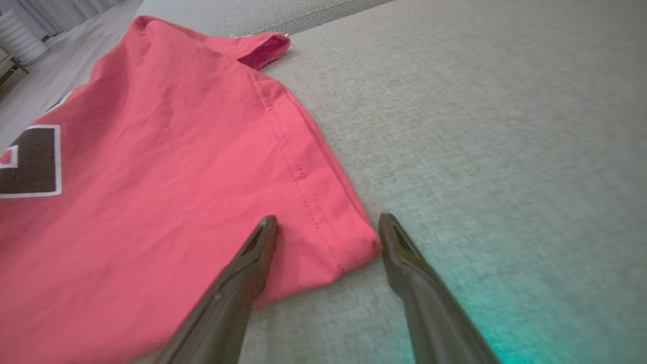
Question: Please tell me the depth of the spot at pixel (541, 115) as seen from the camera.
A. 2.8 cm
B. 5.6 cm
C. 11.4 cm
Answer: C

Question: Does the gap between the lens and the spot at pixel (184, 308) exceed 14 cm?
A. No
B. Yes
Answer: A

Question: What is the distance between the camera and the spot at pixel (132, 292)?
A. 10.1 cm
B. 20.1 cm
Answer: A

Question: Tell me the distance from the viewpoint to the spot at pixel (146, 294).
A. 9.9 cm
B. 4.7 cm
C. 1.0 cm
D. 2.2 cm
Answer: A

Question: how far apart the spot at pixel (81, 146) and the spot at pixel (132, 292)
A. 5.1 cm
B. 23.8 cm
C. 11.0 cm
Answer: C

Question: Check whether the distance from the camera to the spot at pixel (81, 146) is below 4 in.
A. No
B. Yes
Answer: A

